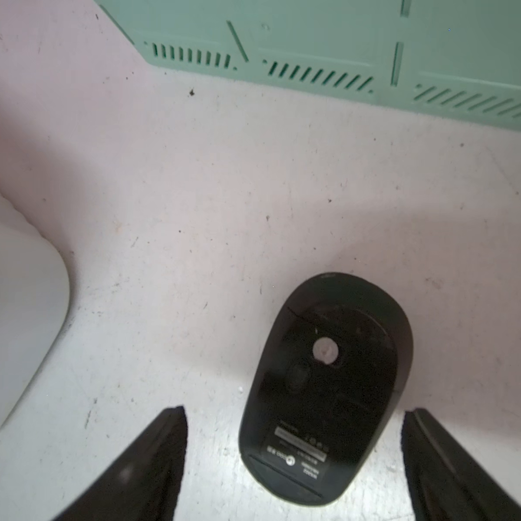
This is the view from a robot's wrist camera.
tool tip to the black mouse	31mm
